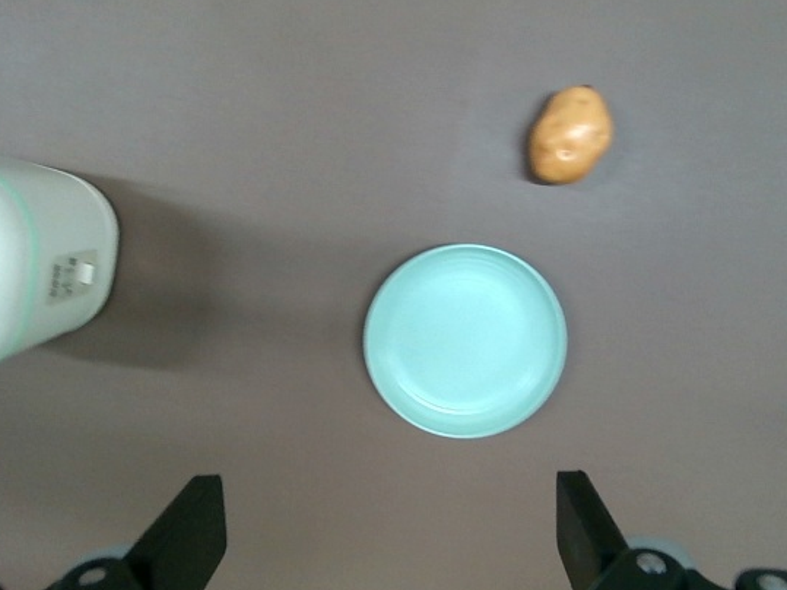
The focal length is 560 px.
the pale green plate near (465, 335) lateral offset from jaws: Right by 0.042 meters
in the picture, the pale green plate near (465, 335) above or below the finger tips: Above
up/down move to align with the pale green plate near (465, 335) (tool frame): Down by 0.062 meters
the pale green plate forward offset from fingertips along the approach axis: 0.414 meters
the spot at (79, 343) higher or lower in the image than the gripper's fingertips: Higher
